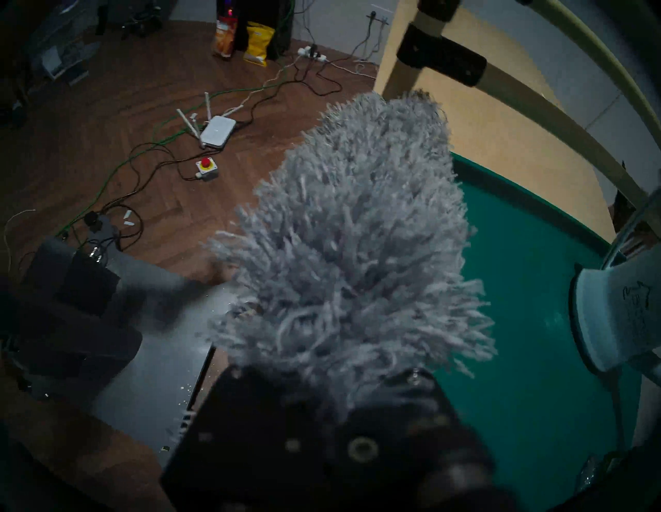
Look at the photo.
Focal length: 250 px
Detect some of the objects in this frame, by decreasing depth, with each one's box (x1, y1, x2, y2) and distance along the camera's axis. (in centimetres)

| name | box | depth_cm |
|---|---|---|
| orange snack bag | [213, 17, 238, 59] | 147.4 |
| yellow snack bag | [244, 22, 275, 66] | 144.2 |
| white wifi router | [177, 92, 236, 148] | 119.9 |
| green tray | [435, 155, 641, 511] | 20.0 |

